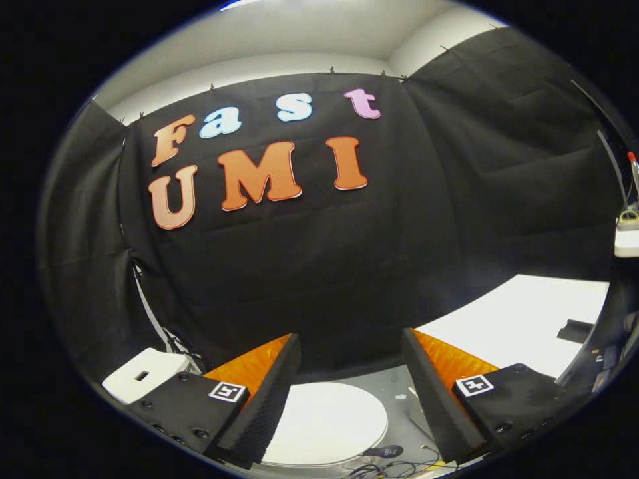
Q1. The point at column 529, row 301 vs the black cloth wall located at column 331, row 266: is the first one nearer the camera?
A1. yes

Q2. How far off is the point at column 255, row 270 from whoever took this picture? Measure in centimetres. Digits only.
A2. 105.5

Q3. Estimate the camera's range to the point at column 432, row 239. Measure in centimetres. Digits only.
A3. 108.2

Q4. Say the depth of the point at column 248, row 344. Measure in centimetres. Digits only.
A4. 109.8

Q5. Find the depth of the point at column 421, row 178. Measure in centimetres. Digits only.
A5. 109.6

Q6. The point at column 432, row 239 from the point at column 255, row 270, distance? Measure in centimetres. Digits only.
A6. 95.9

